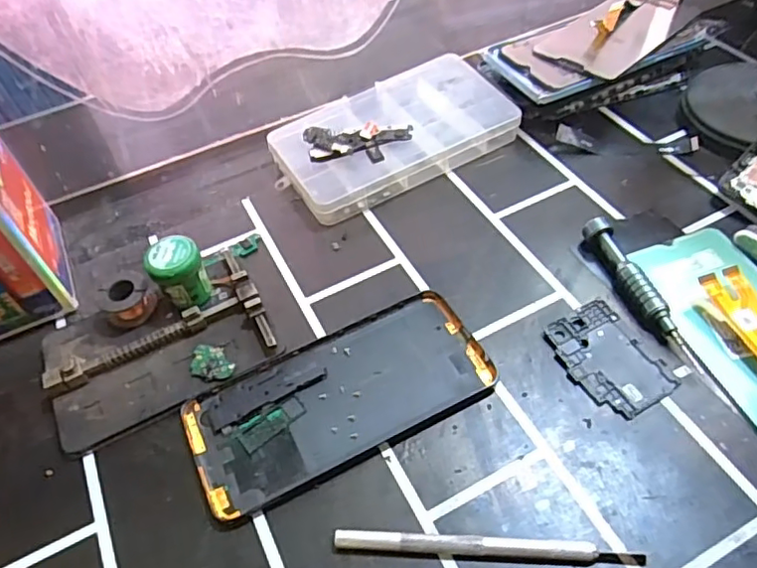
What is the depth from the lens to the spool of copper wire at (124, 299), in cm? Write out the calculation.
Edges: (96, 298), (160, 298)
Physical size across the view ≈ 3.8 cm
Size in pixels = 160 − 96 = 64 px
Focal length ≈ 600 px
Distance from the camera = focal length × physical size ÷ size in pixels = 600 × 3.8 ÷ 64 = 35.6 cm
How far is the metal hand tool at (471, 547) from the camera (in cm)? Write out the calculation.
Edges: (333, 539), (646, 557)
Physical size across the view ≈ 14.2 cm
Size in pixels = √((646 − 333)² + (557 − 539)²) = 314 px
Distance from the camera = focal length × physical size ÷ size in pixels = 600 × 14.2 ÷ 314 = 27.1 cm
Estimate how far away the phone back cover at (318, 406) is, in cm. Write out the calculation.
Edges: (196, 472), (467, 329)
Physical size across the view ≈ 16.8 cm
Size in pixels = √((467 − 196)² + (472 − 329)²) = 306 px
Distance from the camera = focal length × physical size ÷ size in pixels = 600 × 16.8 ÷ 306 = 32.9 cm
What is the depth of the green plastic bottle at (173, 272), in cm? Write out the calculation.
Edges: (163, 237), (188, 308)
Physical size across the view ≈ 4.6 cm
Size in pixels = √((188 − 163)² + (308 − 237)²) = 75 px
Distance from the camera = focal length × physical size ÷ size in pixels = 600 × 4.6 ÷ 75 = 36.8 cm
